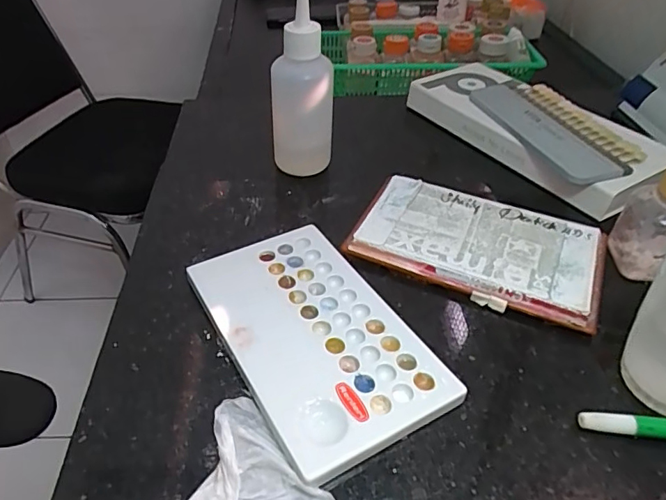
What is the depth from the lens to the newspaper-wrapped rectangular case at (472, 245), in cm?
33.0
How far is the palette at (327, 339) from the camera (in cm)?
28.3
